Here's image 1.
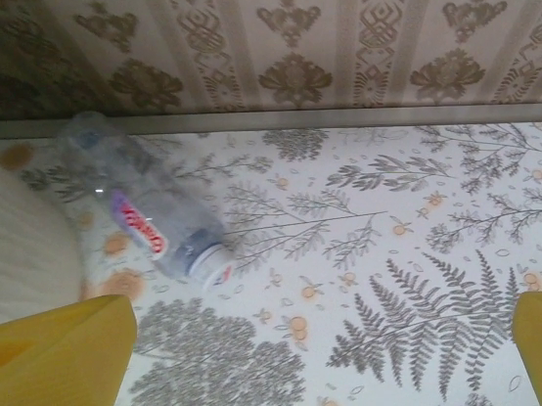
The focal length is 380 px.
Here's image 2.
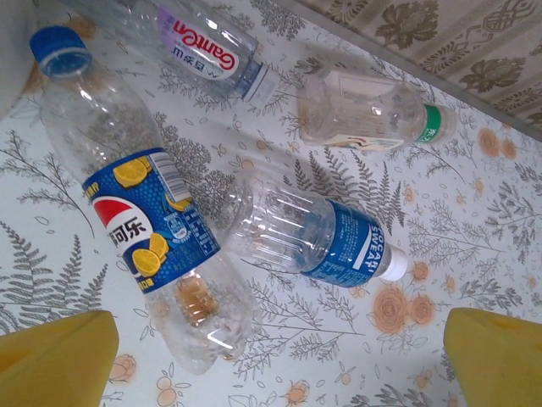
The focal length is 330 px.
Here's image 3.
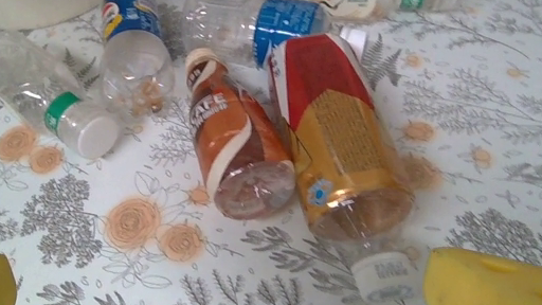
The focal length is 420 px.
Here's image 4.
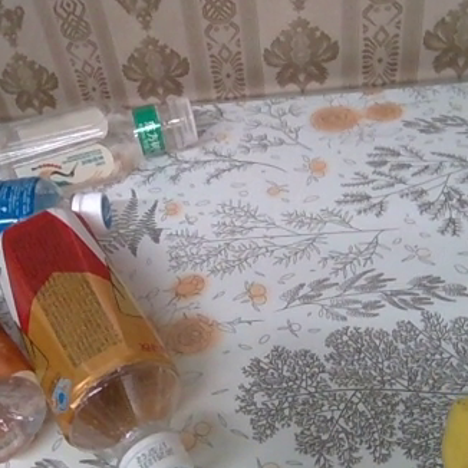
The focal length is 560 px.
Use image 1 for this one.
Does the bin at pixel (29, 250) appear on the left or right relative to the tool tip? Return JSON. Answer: {"result": "left"}
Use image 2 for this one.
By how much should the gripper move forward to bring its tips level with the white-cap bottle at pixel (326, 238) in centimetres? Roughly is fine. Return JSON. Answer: {"result_cm": 13}
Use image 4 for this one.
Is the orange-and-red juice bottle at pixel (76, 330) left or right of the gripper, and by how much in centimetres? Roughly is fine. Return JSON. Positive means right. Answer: {"right_cm": -4}
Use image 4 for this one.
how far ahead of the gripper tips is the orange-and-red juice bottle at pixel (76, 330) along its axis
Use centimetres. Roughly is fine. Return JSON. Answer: {"result_cm": 16}
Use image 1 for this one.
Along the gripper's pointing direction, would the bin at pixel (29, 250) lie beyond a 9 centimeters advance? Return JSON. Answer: {"result": true}
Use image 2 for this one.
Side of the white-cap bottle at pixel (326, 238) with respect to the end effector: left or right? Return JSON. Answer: {"result": "right"}
